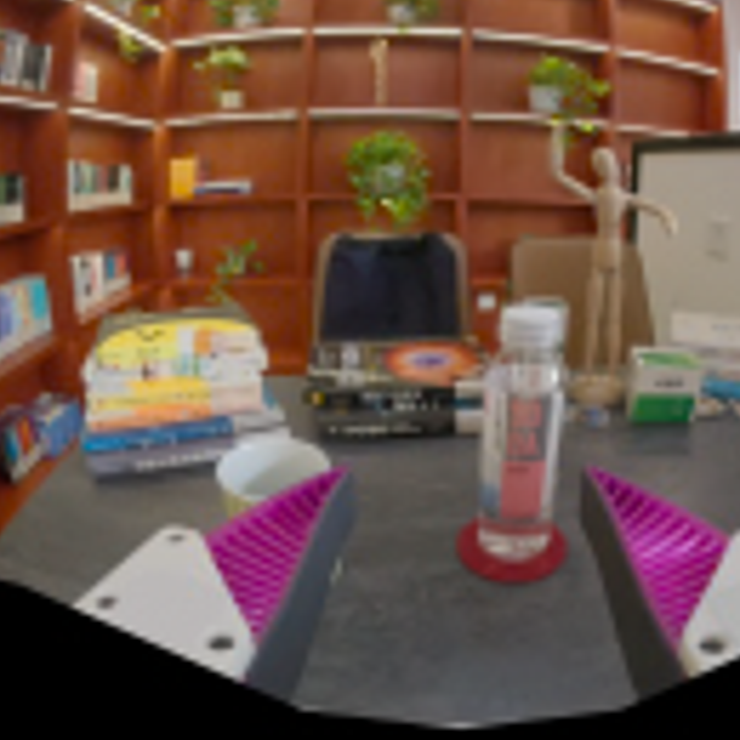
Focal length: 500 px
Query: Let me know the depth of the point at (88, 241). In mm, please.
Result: Its depth is about 2121 millimetres.
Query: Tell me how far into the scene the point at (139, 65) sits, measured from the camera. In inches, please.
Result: Somewhere near 86 inches.
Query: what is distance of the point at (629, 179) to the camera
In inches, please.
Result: Close to 90 inches.
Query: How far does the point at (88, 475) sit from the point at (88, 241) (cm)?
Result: My estimate is 212 centimetres.
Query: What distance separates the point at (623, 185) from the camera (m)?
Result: The depth is 2.32 metres.
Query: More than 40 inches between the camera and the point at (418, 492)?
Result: No.
